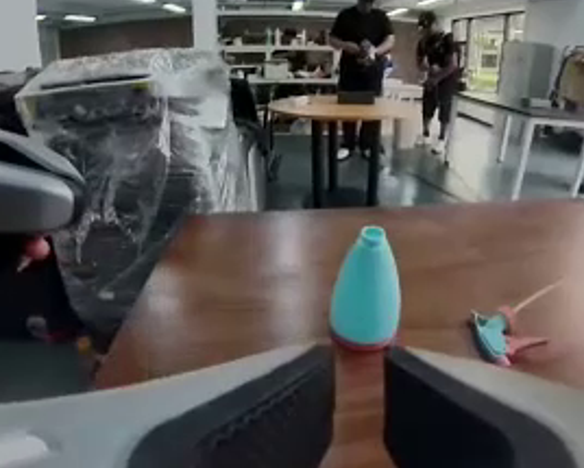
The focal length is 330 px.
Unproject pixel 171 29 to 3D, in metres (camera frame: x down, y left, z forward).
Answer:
(-3.145, 2.053, 4.608)

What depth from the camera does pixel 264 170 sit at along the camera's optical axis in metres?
2.053

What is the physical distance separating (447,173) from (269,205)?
1.765m

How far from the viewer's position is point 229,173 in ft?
3.506

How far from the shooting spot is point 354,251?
1.119 feet

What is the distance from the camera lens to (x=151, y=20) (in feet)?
14.892

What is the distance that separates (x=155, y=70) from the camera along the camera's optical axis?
0.734 m

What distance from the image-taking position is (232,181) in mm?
1080

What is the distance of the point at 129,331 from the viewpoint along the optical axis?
16.62 inches

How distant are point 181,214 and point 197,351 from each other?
0.592 m

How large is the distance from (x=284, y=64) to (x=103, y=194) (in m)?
3.433

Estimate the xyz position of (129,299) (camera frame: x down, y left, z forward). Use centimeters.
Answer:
(20.8, 50.4, 101.5)

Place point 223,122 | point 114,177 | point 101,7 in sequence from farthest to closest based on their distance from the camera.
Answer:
point 101,7
point 223,122
point 114,177

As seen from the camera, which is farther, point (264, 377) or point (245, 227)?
point (245, 227)

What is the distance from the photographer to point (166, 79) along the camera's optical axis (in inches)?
28.75

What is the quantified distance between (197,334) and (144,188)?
0.478 metres

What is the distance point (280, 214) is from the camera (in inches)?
27.07

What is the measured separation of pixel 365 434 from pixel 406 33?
18.020ft

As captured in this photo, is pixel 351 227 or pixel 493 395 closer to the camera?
pixel 493 395

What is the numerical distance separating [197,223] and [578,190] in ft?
11.166

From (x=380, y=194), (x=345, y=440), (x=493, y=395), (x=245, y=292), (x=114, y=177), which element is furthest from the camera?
(x=380, y=194)

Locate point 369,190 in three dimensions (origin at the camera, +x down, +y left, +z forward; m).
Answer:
(-0.297, -0.532, 2.221)

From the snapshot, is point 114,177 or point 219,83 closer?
point 114,177
